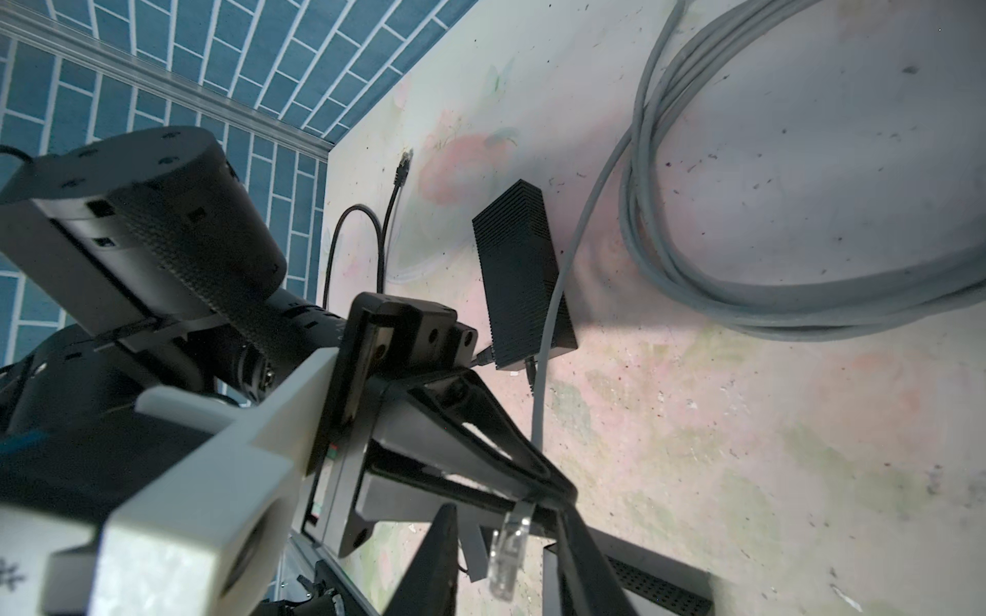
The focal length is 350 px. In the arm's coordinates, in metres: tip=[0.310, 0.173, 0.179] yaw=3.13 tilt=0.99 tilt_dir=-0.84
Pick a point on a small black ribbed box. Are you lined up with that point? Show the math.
Small black ribbed box: at (518, 264)
Where the gripper would land if lowered vertically: (694, 451)
Gap right in the image ≈ -0.110 m
Gap up in the image ≈ 0.131 m
Image right, in the arm's axes = (cos(yaw), sin(yaw)) = (cos(3.13), sin(3.13)) = (-1.000, 0.012)
Image up, in the arm's axes = (-sin(yaw), cos(yaw)) = (-0.012, -1.000)
Move = gap right * image right + gap up * image up = -0.110 * (-1.000, 0.012) + 0.131 * (-0.012, -1.000) = (0.108, -0.132) m
Goal = tip + move = (0.310, 0.173) + (0.108, -0.132) = (0.418, 0.041) m
Distance to move = sqrt(0.108^2 + (-0.132)^2) = 0.171 m
Lined up (within 0.02 m)? 0.171 >= 0.02, so no
